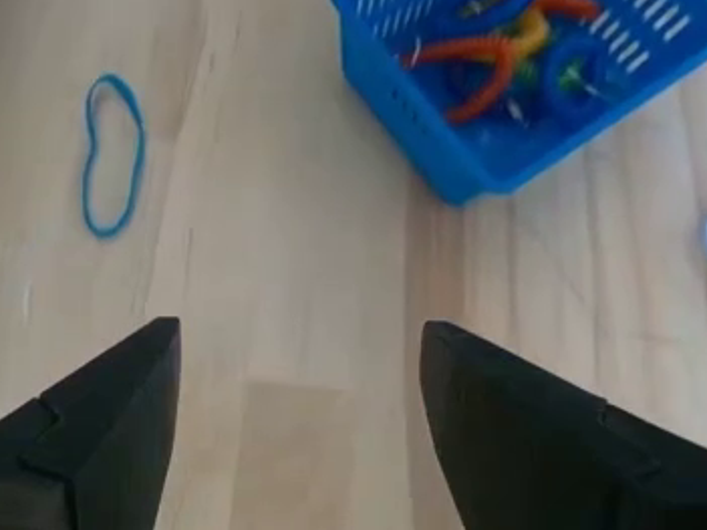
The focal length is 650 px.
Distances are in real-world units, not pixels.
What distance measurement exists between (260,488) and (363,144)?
0.162 meters

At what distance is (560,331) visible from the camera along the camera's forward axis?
311 millimetres

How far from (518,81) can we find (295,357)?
167 mm

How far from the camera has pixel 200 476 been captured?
257mm

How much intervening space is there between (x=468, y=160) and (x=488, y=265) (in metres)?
0.069

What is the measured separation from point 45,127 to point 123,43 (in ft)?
0.192

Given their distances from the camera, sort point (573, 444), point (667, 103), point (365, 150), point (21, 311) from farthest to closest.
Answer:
1. point (667, 103)
2. point (365, 150)
3. point (21, 311)
4. point (573, 444)

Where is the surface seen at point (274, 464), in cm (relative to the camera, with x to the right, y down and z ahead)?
(-3.2, 8.0, 26.5)

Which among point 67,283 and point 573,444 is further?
point 67,283

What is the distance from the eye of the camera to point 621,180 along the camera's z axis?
343 mm

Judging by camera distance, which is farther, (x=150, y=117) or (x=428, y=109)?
(x=150, y=117)

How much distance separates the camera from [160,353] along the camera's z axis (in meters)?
0.087

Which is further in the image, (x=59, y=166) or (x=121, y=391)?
(x=59, y=166)

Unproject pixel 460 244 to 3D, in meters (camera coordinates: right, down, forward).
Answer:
(0.048, -0.010, 0.312)

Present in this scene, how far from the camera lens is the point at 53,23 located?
29.8 cm

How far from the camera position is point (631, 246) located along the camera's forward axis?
33.2cm

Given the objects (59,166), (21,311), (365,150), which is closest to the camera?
(21,311)

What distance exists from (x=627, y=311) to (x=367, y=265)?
122 millimetres

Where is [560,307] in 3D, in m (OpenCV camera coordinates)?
(0.092, 0.019, 0.314)

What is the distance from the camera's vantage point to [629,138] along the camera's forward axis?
1.153ft

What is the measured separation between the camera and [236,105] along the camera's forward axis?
1.008 feet

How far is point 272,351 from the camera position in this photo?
27.8 cm

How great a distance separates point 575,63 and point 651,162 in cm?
6.5
